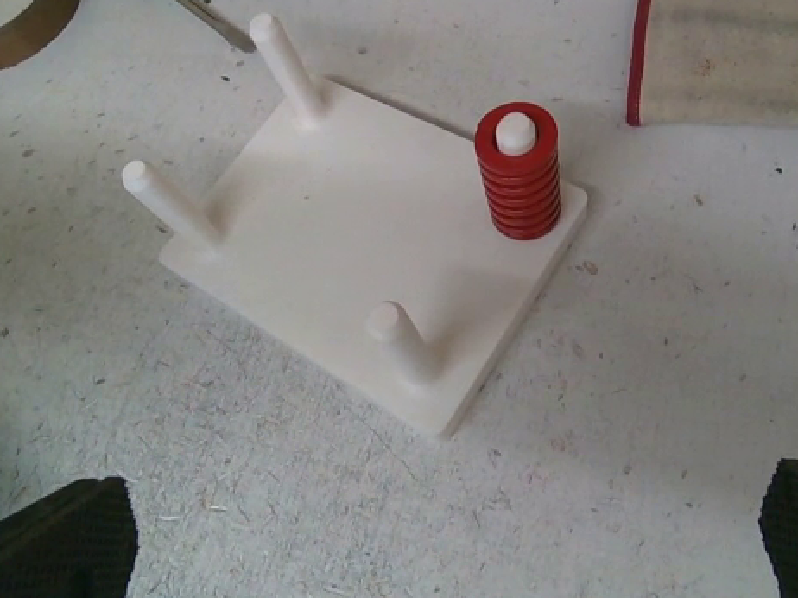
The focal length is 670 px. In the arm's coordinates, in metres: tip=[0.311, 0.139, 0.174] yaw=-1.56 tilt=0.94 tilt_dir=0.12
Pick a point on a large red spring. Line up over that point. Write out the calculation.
Large red spring: pixel (515, 135)
Where the gripper would land: (509, 565)
Error right in the image ≈ 0.013 m
Error up in the image ≈ 0.132 m
Image right, in the arm's axes = (cos(yaw), sin(yaw)) = (cos(-1.56), sin(-1.56)) = (0.011, -1.000)
Image up, in the arm's axes = (-sin(yaw), cos(yaw)) = (1.000, 0.011)
Move = error right * image right + error up * image up = 0.013 * (0.011, -1.000) + 0.132 * (1.000, 0.011) = (0.132, -0.012) m
Goal = tip + move = (0.311, 0.139) + (0.132, -0.012) = (0.443, 0.127) m
Distance to move = sqrt(0.132^2 + (-0.012)^2) = 0.133 m
Lined up before the move (within 0.02 m)? 0.133 >= 0.02, so no
